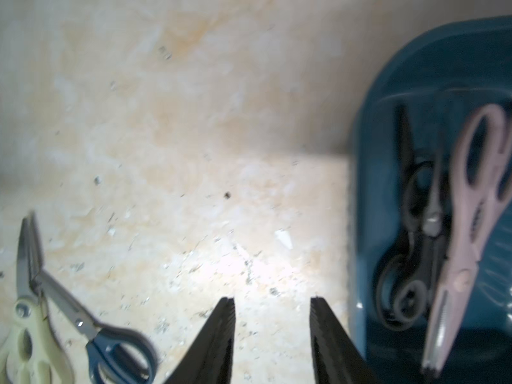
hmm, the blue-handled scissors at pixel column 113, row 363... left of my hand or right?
left
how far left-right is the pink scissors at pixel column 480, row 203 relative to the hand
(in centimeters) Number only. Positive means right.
15.2
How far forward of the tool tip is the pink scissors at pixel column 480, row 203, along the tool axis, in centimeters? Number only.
7.2
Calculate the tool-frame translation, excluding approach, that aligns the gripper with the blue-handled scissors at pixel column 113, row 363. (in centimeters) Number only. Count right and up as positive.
[-15.3, -15.2]
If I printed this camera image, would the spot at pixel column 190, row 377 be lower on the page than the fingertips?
yes
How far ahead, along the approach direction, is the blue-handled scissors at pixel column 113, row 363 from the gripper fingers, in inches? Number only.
2.1
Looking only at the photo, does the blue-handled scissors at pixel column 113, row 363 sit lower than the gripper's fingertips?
yes
